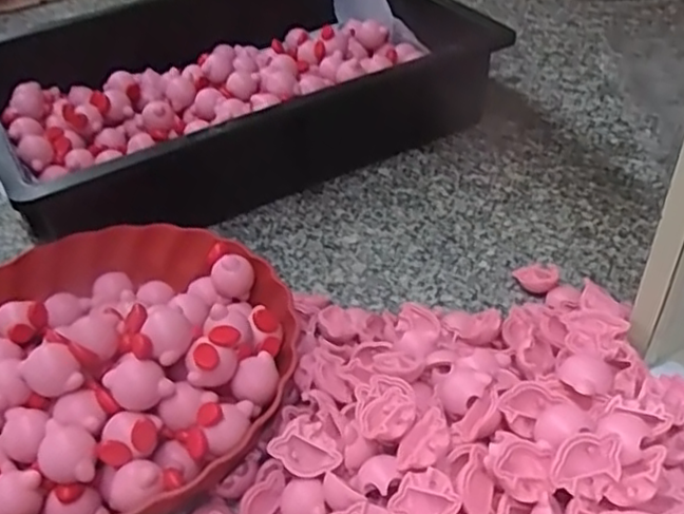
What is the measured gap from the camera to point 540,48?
2.641 feet

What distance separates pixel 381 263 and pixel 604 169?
8.93 inches

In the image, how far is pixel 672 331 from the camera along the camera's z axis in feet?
1.396

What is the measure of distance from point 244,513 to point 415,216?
298mm

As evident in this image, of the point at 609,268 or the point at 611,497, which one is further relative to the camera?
the point at 609,268

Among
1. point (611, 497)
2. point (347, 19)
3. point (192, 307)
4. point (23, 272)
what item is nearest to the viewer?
point (611, 497)

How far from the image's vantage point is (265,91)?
0.663 metres

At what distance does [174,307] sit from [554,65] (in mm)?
531

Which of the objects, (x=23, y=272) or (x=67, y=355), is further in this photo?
(x=23, y=272)

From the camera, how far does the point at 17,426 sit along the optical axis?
0.391 m

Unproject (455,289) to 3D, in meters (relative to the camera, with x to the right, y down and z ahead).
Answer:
(0.083, 0.024, 0.526)

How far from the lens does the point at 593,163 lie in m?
0.637

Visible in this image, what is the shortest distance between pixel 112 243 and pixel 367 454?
26.2cm

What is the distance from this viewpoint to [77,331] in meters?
0.412

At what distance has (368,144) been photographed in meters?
0.644

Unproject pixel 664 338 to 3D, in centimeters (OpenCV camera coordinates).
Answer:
(19.3, 4.9, 42.6)

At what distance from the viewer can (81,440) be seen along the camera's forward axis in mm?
370

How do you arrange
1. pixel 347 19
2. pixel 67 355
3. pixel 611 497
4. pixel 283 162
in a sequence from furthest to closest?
pixel 347 19
pixel 283 162
pixel 67 355
pixel 611 497

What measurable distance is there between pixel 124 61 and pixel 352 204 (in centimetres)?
30.4

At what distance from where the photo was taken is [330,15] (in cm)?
83.2

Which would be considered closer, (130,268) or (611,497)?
(611,497)

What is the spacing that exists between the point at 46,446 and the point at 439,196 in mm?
373

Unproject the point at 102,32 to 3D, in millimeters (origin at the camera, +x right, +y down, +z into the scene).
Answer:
(-236, -221, 719)
